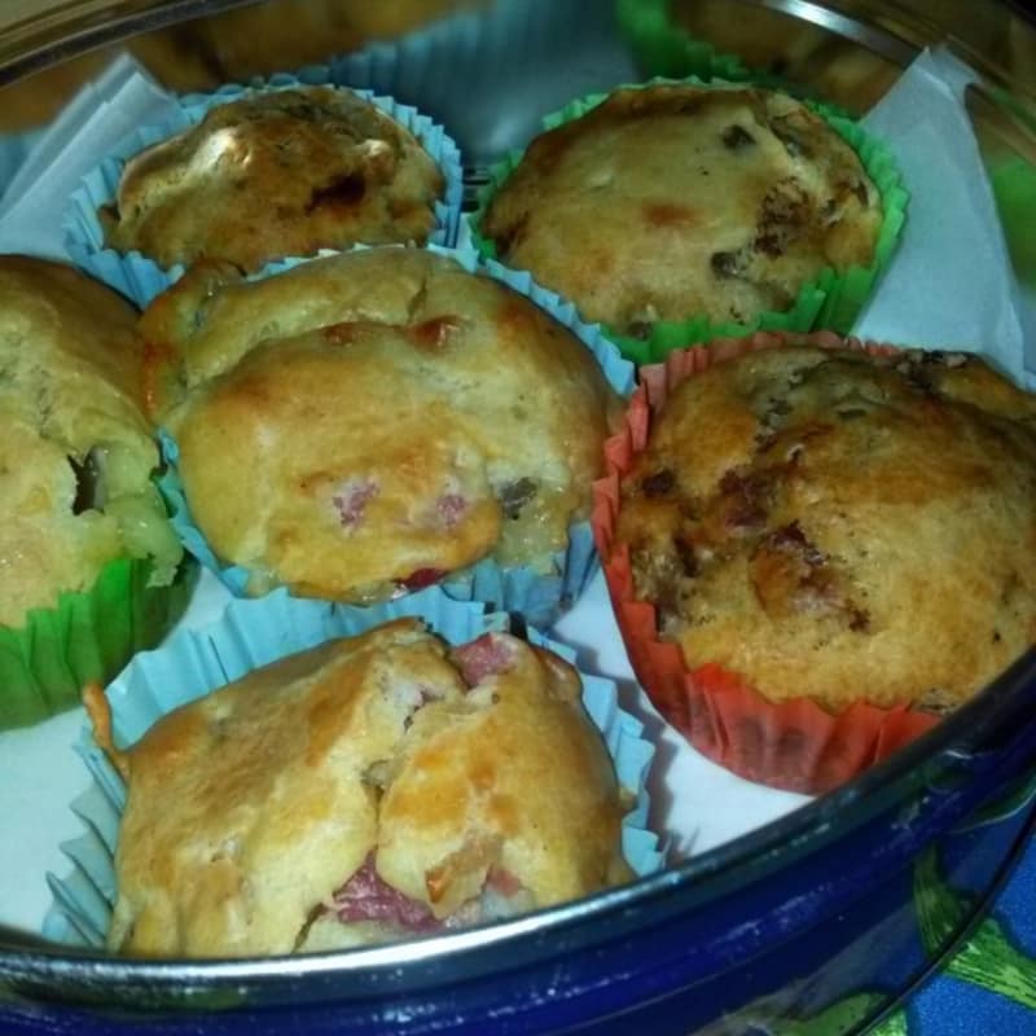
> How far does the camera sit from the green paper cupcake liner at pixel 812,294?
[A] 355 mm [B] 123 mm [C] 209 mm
A
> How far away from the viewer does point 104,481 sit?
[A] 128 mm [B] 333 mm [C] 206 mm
B
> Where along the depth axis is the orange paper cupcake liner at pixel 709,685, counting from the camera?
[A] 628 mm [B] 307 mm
B
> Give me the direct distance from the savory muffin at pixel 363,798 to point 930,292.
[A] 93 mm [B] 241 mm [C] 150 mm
C
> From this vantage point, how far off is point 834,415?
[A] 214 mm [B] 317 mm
B
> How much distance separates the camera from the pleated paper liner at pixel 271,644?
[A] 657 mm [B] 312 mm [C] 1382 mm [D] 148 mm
B
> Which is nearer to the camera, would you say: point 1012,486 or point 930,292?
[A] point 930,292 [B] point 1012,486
B
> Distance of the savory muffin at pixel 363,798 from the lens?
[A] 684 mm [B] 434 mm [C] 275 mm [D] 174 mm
C
